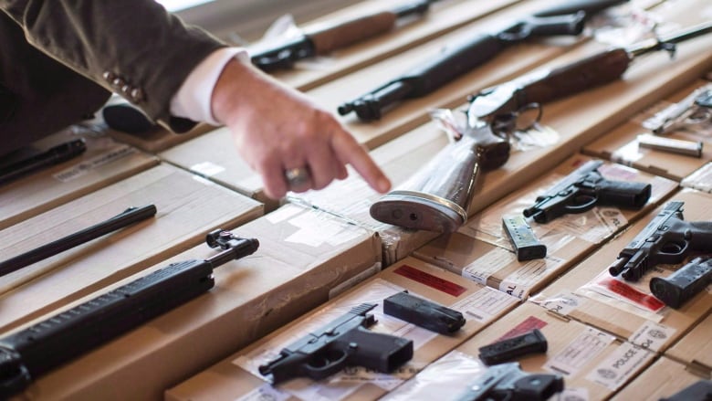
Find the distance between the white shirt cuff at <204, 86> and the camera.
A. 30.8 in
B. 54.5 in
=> B.
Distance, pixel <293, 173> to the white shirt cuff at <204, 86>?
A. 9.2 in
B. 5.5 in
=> B.
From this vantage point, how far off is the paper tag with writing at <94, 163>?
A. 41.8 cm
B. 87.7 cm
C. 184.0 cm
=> C.
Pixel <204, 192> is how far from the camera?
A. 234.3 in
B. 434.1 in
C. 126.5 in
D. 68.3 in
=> D.
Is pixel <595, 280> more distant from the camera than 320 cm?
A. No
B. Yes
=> A.
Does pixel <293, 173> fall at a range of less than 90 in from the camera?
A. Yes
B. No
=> A.
